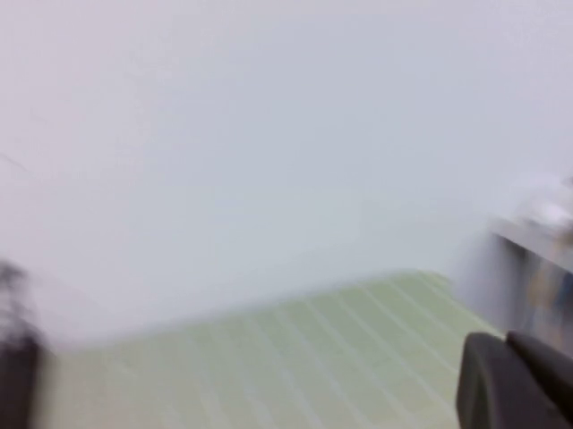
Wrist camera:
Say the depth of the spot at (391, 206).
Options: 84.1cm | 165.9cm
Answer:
84.1cm
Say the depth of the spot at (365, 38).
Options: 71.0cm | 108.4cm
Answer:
71.0cm
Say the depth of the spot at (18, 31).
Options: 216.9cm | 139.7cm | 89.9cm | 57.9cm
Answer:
57.9cm
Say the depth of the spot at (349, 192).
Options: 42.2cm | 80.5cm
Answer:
80.5cm
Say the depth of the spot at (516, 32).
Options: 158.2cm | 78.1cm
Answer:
78.1cm
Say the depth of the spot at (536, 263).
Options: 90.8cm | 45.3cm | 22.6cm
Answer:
90.8cm
